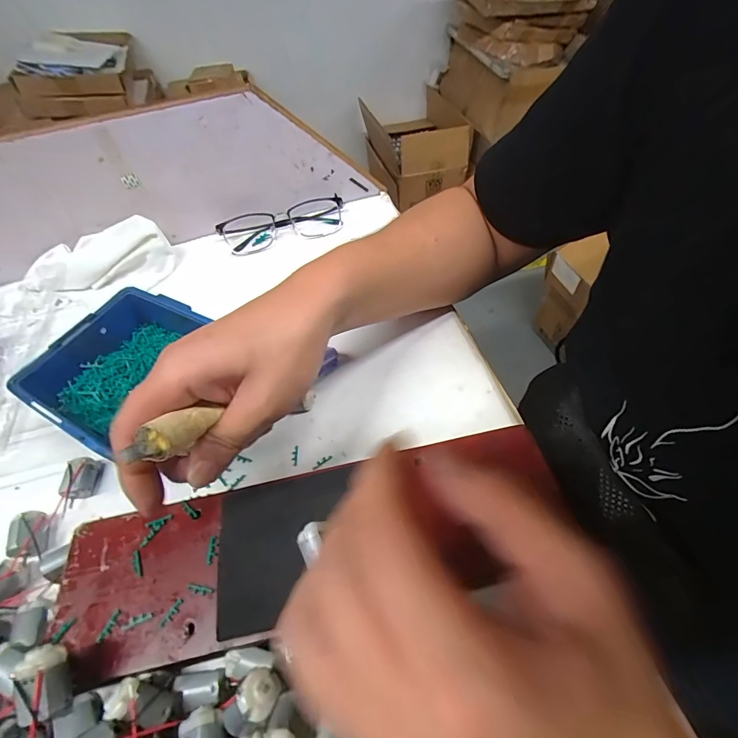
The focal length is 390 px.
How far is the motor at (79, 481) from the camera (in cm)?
28.1
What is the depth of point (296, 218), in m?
0.43
